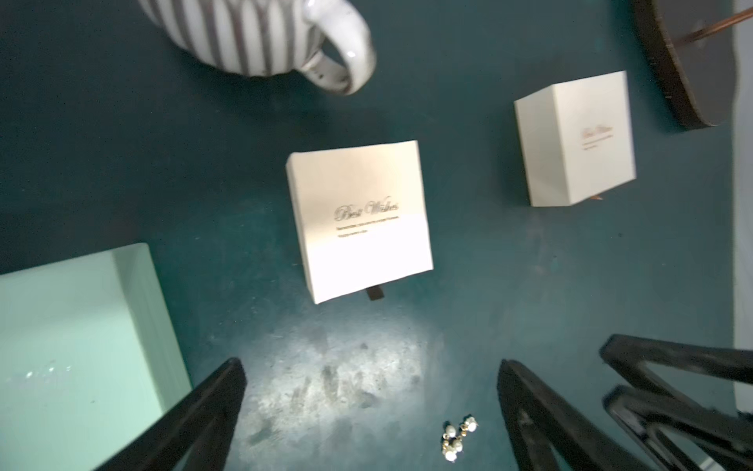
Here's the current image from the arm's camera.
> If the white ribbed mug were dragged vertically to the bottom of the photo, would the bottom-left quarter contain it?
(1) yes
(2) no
(1) yes
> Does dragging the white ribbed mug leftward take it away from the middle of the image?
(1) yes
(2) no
(1) yes
